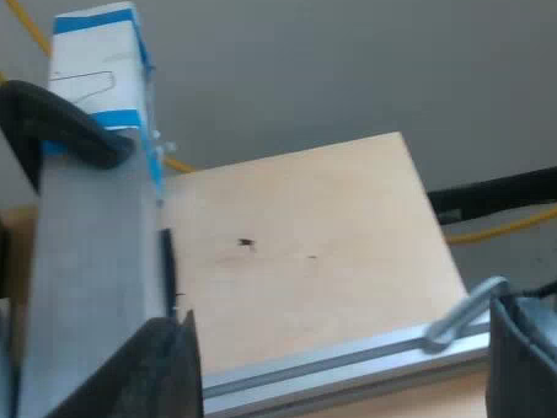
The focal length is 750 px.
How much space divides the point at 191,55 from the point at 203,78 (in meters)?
0.048

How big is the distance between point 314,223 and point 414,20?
2.311ft

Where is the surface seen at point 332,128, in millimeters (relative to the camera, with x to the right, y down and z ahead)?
(99, -149, 1376)

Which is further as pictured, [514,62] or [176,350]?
[514,62]

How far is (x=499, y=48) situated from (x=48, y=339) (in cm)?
104.9

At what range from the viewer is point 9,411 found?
0.471m

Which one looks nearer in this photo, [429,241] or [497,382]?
[497,382]

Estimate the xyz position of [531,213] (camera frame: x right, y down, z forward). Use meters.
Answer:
(0.566, 0.010, 1.654)

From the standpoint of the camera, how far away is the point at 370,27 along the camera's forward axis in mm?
1236

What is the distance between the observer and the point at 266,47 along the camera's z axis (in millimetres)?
1229

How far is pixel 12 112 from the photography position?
0.634m

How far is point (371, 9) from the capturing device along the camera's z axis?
3.973 ft

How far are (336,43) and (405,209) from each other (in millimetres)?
660

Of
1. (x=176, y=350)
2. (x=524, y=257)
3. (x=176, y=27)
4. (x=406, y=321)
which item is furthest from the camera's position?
(x=524, y=257)

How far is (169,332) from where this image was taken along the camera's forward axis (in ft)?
0.385

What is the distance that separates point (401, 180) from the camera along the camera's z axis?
2.217ft

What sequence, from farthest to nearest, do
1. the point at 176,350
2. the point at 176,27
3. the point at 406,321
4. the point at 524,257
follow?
the point at 524,257
the point at 176,27
the point at 406,321
the point at 176,350

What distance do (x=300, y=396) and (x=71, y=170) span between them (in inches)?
10.35

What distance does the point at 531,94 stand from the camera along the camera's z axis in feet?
4.616

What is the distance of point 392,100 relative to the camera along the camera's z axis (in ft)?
4.446

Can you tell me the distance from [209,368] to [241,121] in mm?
816

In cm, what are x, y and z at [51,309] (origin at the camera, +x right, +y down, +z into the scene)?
(-15.1, 6.7, 51.5)

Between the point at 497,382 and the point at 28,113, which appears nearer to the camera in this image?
the point at 497,382
